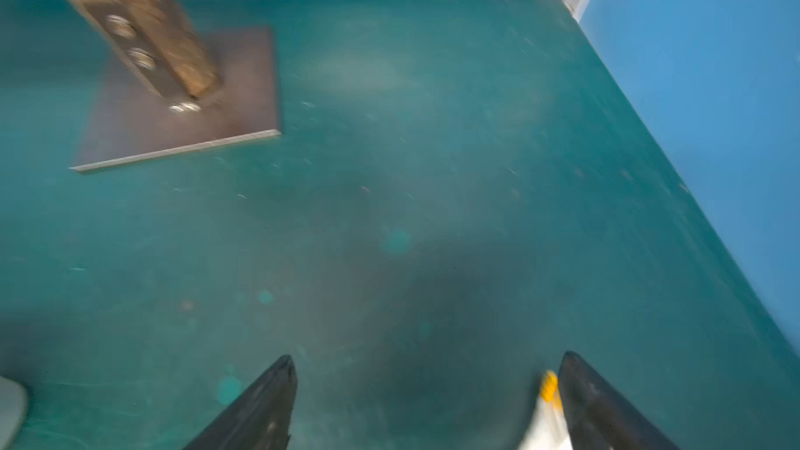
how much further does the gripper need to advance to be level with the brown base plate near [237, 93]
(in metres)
0.219
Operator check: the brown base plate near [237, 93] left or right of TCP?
left
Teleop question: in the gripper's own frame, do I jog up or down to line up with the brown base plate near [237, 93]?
up
